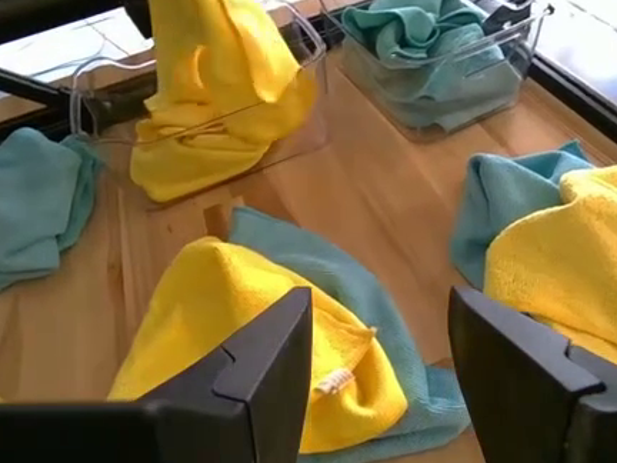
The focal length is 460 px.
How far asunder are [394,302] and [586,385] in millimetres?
323

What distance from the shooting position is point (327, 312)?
13.36 inches

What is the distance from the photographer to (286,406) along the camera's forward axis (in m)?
0.08

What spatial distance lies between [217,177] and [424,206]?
0.22 metres

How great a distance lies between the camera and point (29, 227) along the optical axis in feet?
1.52

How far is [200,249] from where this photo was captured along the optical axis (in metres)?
0.37

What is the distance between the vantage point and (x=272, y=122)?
0.48 metres

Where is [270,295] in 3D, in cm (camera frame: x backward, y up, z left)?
(-33.1, -4.5, 2.6)

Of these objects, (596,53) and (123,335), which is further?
(596,53)

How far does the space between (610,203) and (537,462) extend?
28.7cm

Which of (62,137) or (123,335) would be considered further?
(62,137)

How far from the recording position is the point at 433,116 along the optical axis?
0.48 meters

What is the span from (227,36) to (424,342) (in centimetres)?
31.1

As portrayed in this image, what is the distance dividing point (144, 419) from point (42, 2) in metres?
1.03

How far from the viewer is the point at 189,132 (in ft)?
1.54

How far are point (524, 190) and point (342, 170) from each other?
19.7 cm

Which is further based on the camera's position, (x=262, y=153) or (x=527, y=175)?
(x=262, y=153)

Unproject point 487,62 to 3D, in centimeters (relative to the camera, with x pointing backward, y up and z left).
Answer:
(-45.9, 17.3, -18.4)

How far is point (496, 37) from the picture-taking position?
17.85 inches

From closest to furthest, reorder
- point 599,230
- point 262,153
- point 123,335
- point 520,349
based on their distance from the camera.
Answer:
point 520,349, point 599,230, point 123,335, point 262,153

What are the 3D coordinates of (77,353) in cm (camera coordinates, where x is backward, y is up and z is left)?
(-41.4, -10.5, 19.8)

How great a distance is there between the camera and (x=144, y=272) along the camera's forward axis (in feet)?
1.50

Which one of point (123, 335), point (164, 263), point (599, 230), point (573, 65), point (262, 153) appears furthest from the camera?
point (573, 65)
